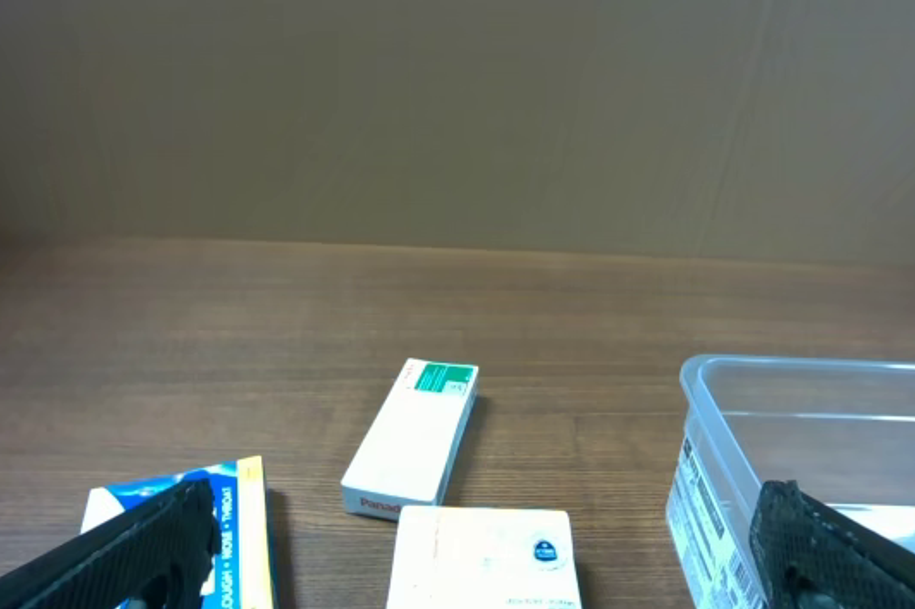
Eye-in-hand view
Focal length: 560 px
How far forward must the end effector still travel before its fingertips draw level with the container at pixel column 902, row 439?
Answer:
Something like 6.5 in.
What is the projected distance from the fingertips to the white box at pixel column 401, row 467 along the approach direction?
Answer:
6.4 in ahead.
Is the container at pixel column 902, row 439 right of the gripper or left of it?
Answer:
The answer is right.
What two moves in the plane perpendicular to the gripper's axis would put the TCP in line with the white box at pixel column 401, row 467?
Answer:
You'd move 1.8 in left and 5.3 in down.
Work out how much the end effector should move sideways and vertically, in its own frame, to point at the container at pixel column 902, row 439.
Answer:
It's 8.8 in right and 4.7 in down.
